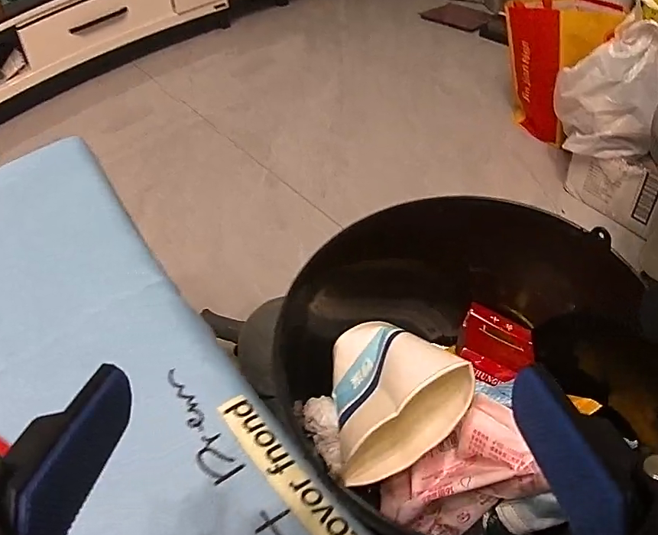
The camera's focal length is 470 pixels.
[request] what is distance of the spot at x=390, y=38 to the camera
a. 3.2 ft
b. 5.1 ft
[reply] b
[request] please estimate depth for the spot at x=414, y=61
a. 2.2 ft
b. 4.6 ft
c. 1.1 ft
[reply] b
[request] Depth reading at the spot at x=228, y=333?
a. 2.0 ft
b. 4.0 ft
c. 0.5 ft
d. 1.0 ft
[reply] a
[request] Find the depth of the spot at x=183, y=442.
a. 0.4 ft
b. 1.1 ft
c. 0.7 ft
d. 0.2 ft
[reply] c
[request] Which one is closer to the lens, the spot at x=391, y=493 or the spot at x=361, y=86, in this image?
a. the spot at x=391, y=493
b. the spot at x=361, y=86
[reply] a
[request] Along the viewing direction, how far away is the spot at x=200, y=8?
a. 12.7 ft
b. 5.3 ft
c. 19.7 ft
d. 8.2 ft
[reply] b
[request] How far is the spot at x=391, y=493 from the spot at x=228, y=333?
a. 0.3 ft
b. 1.3 ft
c. 0.6 ft
[reply] b
[request] What is the direct line distance between the spot at x=414, y=61 and the spot at x=390, y=38?
a. 0.7 ft
b. 1.6 ft
c. 1.1 ft
d. 2.4 ft
[reply] a
